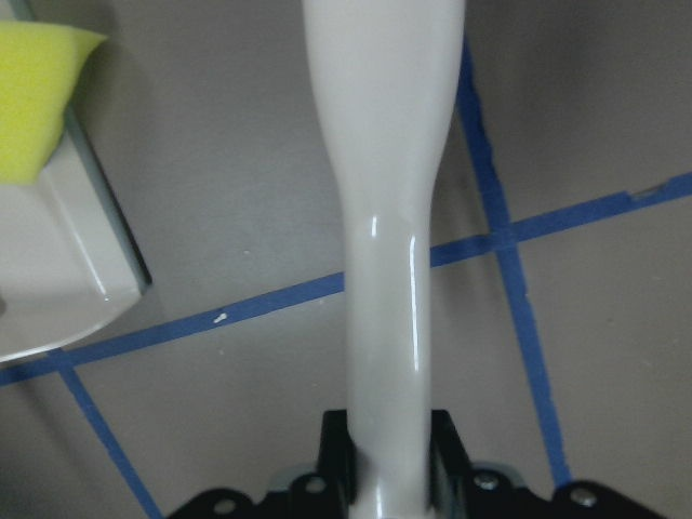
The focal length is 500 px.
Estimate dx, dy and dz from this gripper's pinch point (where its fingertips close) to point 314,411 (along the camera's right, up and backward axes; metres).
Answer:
(-0.030, -0.023, -0.108)

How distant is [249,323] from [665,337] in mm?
200

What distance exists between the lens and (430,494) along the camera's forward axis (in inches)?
5.50

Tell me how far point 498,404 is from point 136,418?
0.649 ft

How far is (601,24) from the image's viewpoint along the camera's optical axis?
0.624 feet

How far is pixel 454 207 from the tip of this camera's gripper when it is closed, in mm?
108

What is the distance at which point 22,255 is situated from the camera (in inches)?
9.63

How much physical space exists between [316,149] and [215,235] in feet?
0.207

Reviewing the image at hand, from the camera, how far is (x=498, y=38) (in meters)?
0.195

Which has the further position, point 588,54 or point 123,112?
point 123,112

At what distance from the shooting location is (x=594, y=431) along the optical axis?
0.259 m

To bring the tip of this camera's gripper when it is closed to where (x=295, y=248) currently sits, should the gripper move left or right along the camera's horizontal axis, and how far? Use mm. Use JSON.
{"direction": "left", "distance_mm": 36}

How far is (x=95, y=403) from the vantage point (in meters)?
0.280

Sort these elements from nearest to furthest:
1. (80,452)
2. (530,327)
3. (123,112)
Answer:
(123,112) < (530,327) < (80,452)

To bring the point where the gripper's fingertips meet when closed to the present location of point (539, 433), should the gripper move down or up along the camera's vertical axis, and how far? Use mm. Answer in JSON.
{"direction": "down", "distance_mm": 32}

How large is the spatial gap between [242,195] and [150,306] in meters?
0.078

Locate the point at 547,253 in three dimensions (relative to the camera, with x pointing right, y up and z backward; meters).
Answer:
(0.090, 0.004, -0.226)

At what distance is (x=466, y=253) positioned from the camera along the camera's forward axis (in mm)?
229

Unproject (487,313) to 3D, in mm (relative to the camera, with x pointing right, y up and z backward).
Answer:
(66, -24, -239)

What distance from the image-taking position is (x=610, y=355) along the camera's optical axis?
0.242 m

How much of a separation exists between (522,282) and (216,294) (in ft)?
0.480

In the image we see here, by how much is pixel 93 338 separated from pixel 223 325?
7.2 cm

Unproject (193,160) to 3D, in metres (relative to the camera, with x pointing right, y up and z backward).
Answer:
(-0.069, 0.045, -0.224)

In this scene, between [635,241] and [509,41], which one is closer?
[509,41]

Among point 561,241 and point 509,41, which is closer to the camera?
point 509,41

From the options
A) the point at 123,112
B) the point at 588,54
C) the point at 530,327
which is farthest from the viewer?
the point at 530,327

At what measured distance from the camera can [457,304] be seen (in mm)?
239
